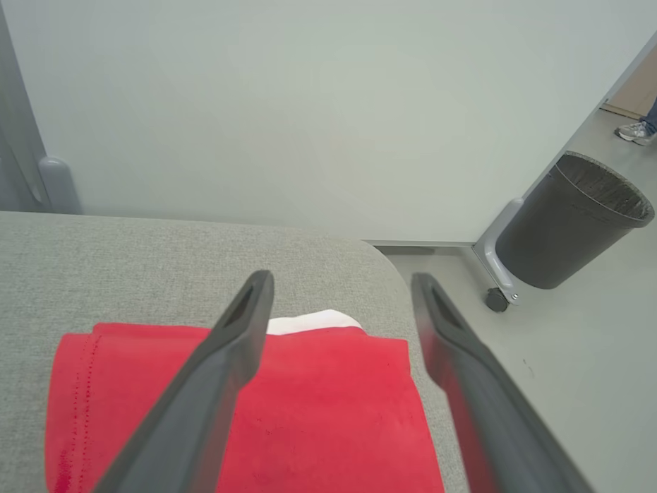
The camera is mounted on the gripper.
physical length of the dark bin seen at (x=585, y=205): 14 inches
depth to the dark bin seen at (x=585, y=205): 30 inches
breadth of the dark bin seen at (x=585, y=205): 9 inches
